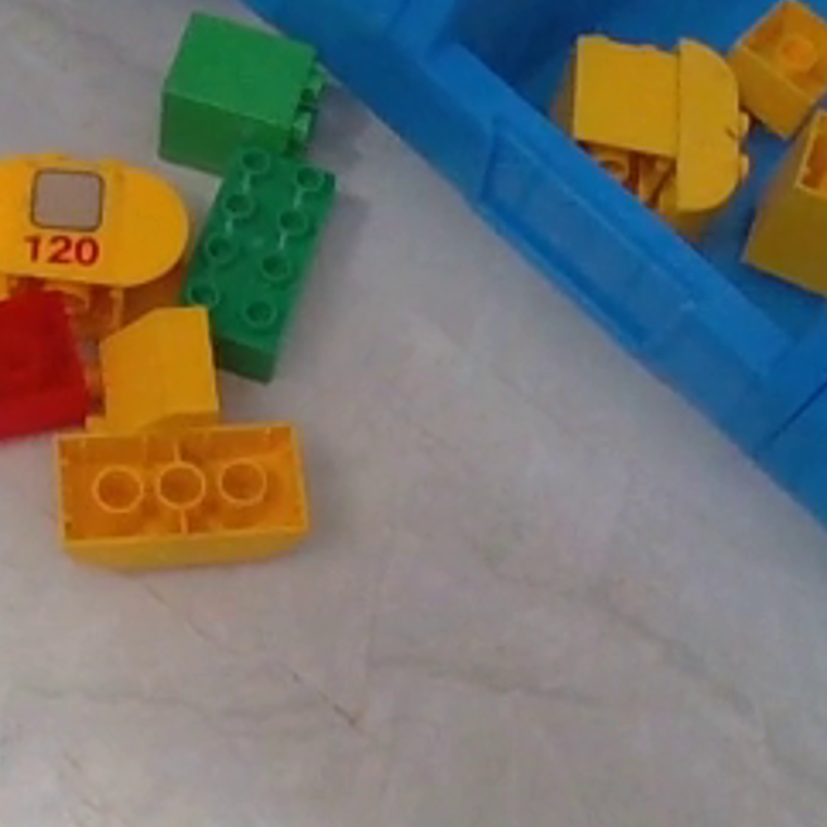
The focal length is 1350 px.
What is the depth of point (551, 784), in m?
0.357
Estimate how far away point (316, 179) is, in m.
0.392
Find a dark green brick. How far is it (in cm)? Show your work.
Position in the image: (264, 220)
Endpoints: (197, 242), (303, 279)
Apparent size = sqrt((303 - 197)^2 + (279 - 242)^2) = 112 px
True size: about 3.2 cm
Distance = focal length * true size / apparent size = 1350 * 3.2 / 112 = 38.6 cm
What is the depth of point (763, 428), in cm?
36.1
